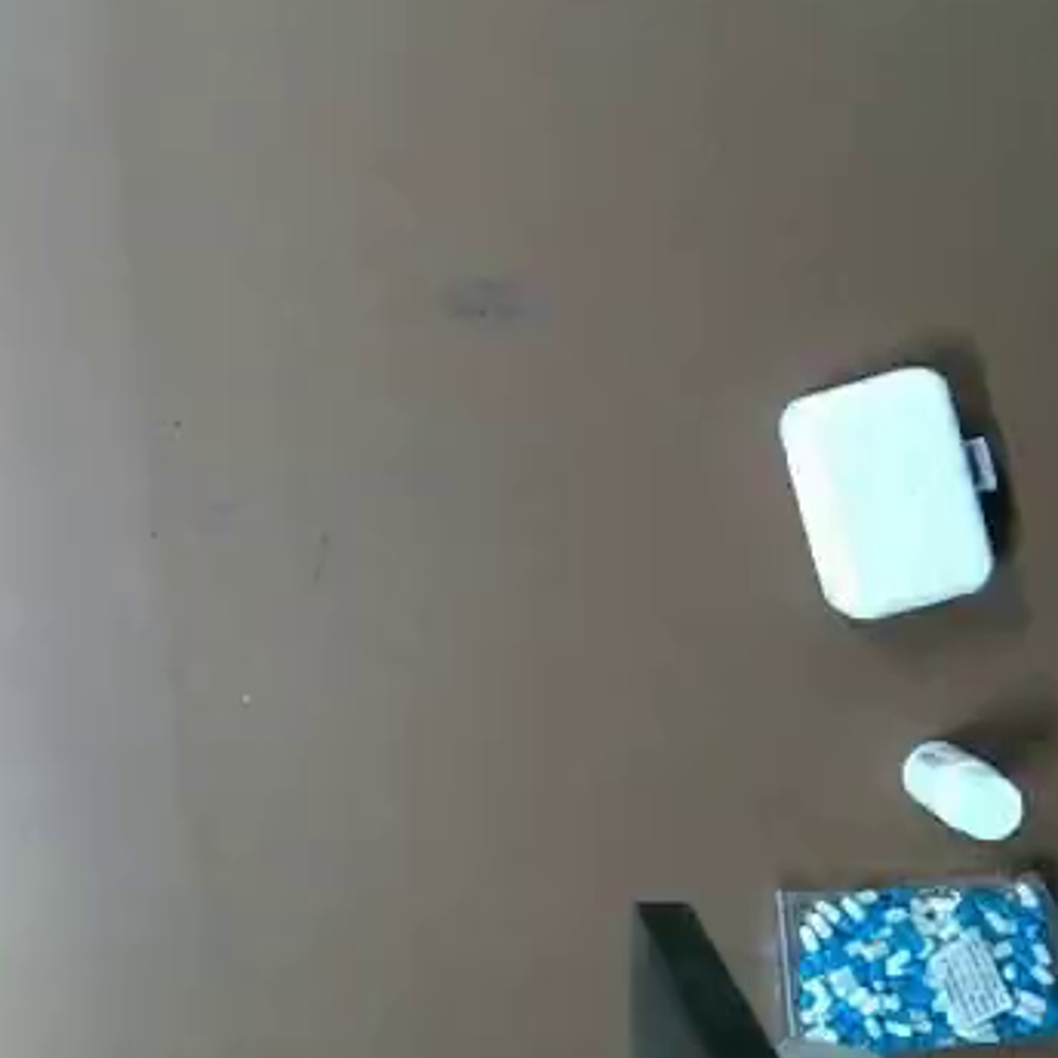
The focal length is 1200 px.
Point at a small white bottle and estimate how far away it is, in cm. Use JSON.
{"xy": [961, 788], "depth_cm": 53.6}
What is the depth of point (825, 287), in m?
0.577
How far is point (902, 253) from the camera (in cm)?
57.5
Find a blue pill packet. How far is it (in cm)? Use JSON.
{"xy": [948, 964], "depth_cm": 57.4}
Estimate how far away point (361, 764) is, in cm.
59.3
